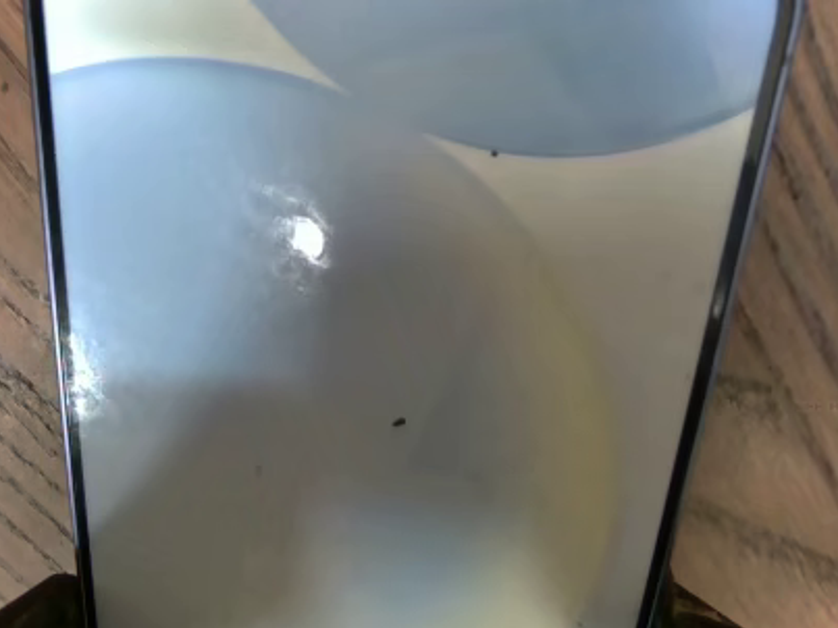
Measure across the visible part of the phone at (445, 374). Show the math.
Physical size ≈ 7.4 cm
Opposite edges: (61, 374), (710, 374)
Size in the image = 710 − 61 = 649 px
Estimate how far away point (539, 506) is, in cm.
7.9
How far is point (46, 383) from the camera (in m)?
0.094
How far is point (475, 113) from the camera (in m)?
0.068
